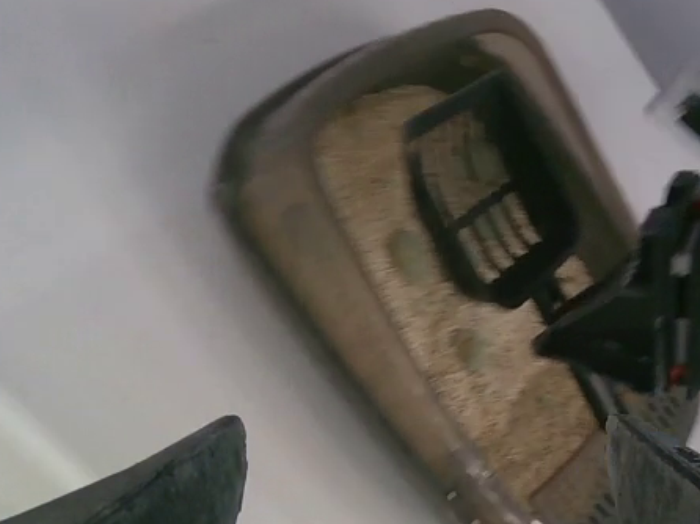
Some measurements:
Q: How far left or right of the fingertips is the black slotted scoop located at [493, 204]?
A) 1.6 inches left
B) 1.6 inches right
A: B
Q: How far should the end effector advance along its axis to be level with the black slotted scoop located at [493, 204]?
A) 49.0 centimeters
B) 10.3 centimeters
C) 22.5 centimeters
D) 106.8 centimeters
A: C
